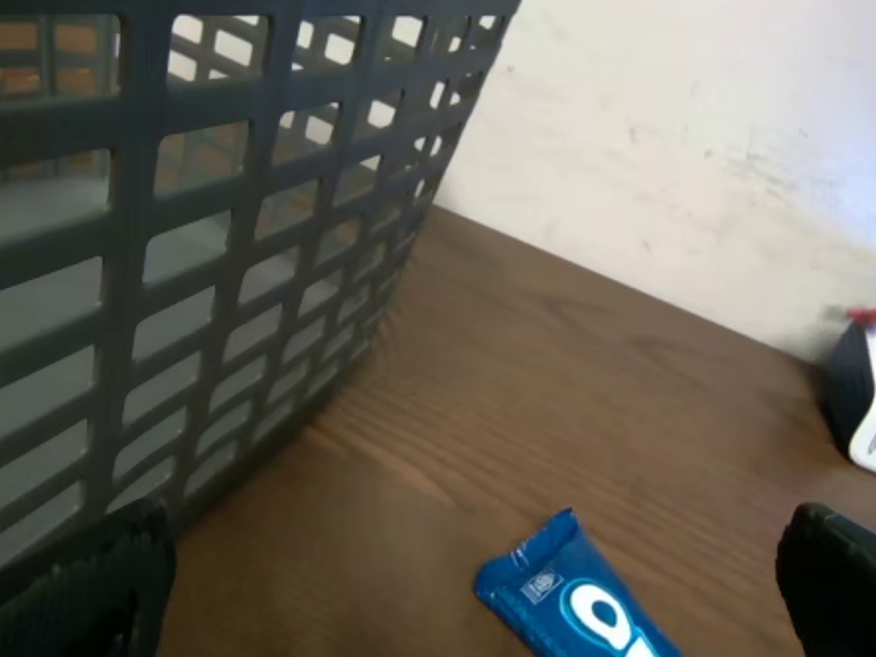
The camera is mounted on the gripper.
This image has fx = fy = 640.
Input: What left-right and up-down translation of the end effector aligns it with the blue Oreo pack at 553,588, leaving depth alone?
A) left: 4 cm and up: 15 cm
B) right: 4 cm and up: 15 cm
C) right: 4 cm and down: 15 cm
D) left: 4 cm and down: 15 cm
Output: C
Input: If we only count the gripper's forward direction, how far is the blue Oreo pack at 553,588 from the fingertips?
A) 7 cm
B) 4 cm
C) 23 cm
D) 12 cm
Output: D
